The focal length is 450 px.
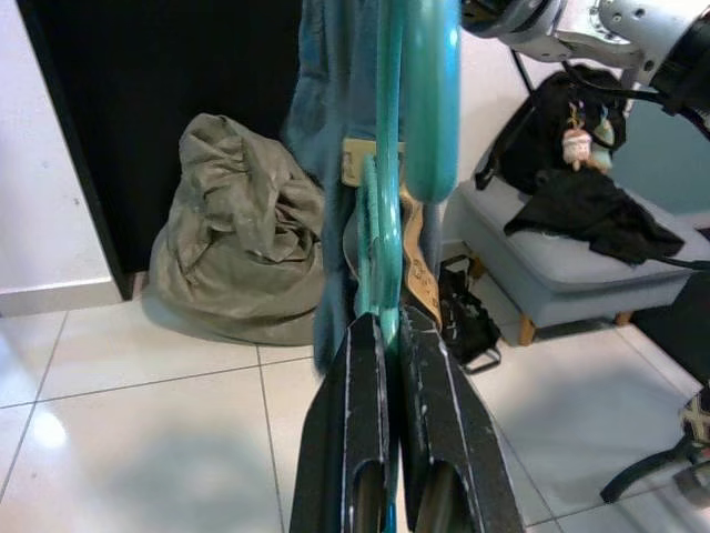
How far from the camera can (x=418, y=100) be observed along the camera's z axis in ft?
0.211

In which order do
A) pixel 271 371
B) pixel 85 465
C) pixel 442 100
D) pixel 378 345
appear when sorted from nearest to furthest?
1. pixel 442 100
2. pixel 378 345
3. pixel 85 465
4. pixel 271 371

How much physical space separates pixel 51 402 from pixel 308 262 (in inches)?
25.67

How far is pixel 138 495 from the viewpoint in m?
0.867

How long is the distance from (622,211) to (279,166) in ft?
2.752

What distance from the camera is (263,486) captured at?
35.59 inches

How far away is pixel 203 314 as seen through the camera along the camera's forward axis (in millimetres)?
1082

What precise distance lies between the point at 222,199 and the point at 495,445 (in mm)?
1022

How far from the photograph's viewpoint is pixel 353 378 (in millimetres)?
76

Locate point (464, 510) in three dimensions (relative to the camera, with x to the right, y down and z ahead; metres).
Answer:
(0.013, 0.035, 0.062)

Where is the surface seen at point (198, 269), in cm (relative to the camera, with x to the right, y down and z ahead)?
(-41.0, 2.1, 108.3)

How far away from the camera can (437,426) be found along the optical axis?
0.222 ft

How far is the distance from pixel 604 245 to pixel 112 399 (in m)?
1.202

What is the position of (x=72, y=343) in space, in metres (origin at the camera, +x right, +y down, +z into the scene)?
(-0.730, 0.206, 1.096)

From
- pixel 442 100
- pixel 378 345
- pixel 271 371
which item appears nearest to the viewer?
pixel 442 100

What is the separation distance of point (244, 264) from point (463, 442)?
1033 millimetres

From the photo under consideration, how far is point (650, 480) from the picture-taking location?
1000 mm

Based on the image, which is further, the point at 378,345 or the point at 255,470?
the point at 255,470

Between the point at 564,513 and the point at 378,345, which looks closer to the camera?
the point at 378,345

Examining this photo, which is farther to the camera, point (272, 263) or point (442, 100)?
point (272, 263)

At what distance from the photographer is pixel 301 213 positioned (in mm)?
1072

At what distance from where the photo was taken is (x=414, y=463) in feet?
0.221
